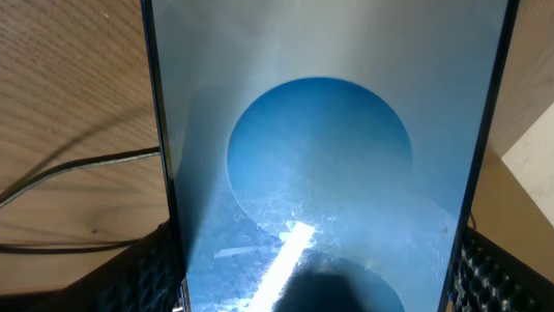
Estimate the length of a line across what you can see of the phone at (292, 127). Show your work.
Physical size ≈ 7.5 cm
Edge pixels: (158, 127), (488, 127)
Size in the image = 488 − 158 = 330 px
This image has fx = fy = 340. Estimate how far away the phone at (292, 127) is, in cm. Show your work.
Distance from the camera = focal length × physical size ÷ size in the image = 340 × 7.5 ÷ 330 = 7.7 cm
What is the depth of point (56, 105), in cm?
15.5
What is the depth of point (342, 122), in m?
0.08
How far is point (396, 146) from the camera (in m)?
0.08
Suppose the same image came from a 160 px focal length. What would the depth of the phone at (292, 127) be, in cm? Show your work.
Distance from the camera = focal length × physical size ÷ size in the image = 160 × 7.5 ÷ 330 = 3.6 cm
